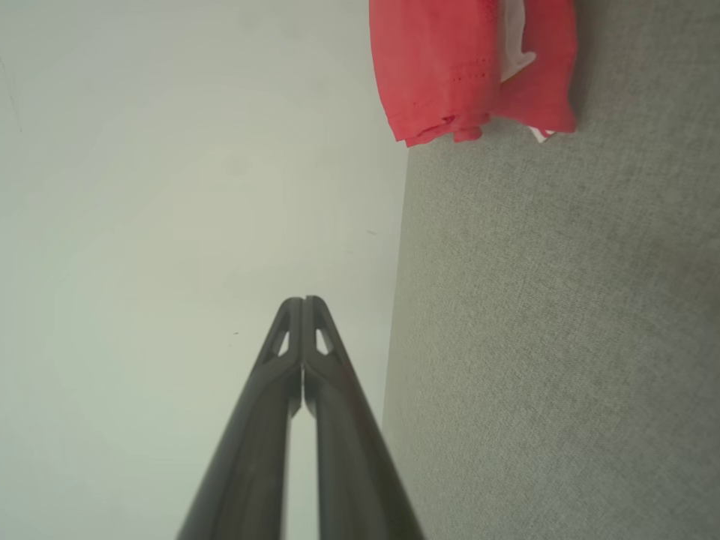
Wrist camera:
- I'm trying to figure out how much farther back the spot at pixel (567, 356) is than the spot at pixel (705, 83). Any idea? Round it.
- 6 centimetres
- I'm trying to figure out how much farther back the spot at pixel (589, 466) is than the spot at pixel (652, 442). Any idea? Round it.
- 3 centimetres
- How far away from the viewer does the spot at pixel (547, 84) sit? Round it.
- 18 centimetres
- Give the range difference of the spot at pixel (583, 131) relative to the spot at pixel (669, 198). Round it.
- 4 centimetres
